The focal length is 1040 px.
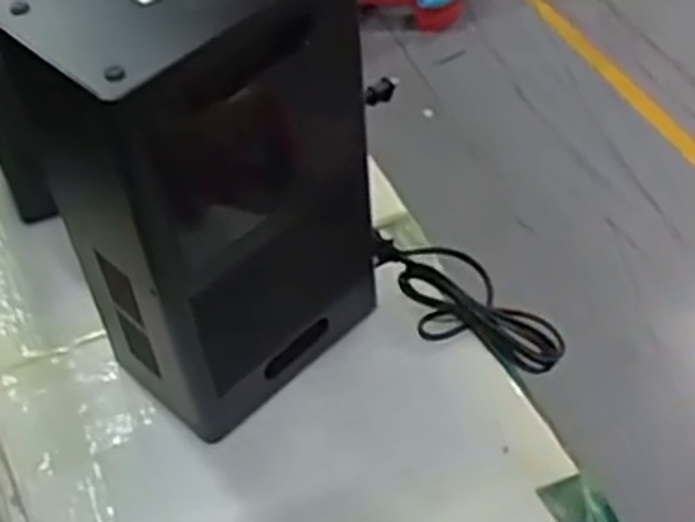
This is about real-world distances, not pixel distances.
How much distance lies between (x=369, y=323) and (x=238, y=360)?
0.140 meters

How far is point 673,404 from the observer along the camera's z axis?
1.714m

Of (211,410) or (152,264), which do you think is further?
(211,410)

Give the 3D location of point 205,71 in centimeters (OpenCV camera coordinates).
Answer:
(-8.2, -11.0, 60.0)

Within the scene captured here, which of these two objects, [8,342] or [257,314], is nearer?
[257,314]

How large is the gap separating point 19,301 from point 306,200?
0.301m

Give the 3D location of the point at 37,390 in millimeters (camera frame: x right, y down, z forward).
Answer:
(-255, 106, 856)

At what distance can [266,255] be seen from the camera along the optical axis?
2.470 ft

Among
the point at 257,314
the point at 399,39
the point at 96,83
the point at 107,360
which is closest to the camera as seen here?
the point at 96,83

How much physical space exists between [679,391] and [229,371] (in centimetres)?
115.0

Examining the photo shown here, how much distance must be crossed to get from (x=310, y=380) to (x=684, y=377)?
1.074 m

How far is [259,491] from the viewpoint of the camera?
2.564 feet

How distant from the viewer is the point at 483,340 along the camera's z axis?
0.876m

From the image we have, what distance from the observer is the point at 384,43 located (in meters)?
2.258

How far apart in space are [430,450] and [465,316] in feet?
0.421

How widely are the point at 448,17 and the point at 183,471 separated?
1757mm

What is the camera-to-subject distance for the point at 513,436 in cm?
80.7

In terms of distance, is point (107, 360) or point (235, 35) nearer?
point (235, 35)

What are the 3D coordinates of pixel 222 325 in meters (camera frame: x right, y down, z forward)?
(-0.089, 0.045, 0.736)

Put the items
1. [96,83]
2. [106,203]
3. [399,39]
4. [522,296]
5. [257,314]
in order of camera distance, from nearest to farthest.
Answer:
[96,83]
[106,203]
[257,314]
[522,296]
[399,39]

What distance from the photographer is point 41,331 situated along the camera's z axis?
89.2cm

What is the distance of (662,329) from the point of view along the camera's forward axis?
180.3cm

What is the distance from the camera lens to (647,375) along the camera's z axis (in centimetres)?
173.3
